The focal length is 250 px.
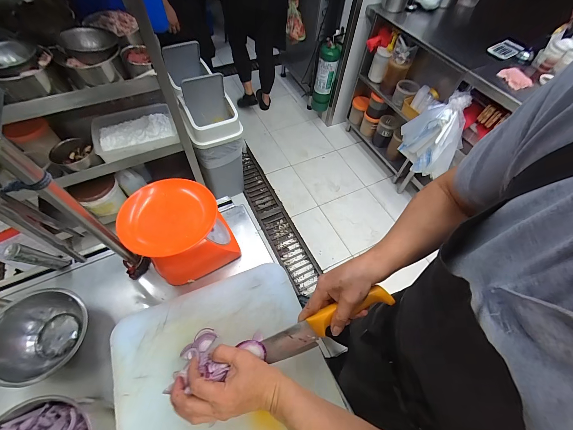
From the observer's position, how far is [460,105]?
1242mm

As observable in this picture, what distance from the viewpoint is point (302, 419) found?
322mm

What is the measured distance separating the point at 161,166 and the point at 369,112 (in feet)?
4.716

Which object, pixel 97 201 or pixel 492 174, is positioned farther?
pixel 97 201

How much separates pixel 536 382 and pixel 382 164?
2000mm

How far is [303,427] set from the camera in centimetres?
31.7

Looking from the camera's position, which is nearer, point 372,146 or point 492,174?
point 492,174

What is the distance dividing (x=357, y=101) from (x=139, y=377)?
6.654 ft

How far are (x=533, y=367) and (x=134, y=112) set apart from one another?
145.0 centimetres

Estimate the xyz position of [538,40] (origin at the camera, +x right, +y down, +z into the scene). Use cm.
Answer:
(121.0, -83.9, 120.6)

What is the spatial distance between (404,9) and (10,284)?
2326 millimetres

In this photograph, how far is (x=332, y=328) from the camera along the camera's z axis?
0.379 meters

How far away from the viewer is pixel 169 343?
0.452 m

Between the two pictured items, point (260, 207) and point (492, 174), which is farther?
point (260, 207)

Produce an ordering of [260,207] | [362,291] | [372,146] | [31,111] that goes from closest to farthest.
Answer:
[362,291] → [31,111] → [260,207] → [372,146]

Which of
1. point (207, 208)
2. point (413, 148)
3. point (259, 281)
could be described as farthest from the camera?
point (413, 148)

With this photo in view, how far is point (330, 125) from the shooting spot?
228.1 centimetres

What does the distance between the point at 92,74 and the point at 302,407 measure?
105.6 cm

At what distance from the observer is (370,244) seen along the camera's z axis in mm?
1615

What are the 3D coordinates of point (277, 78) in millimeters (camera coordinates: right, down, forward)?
(-78, -1215, 2239)

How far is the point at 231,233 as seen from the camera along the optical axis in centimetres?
58.8

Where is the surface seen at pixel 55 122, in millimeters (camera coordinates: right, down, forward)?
(-990, -395, 1077)

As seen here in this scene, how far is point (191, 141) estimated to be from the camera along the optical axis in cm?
118.3
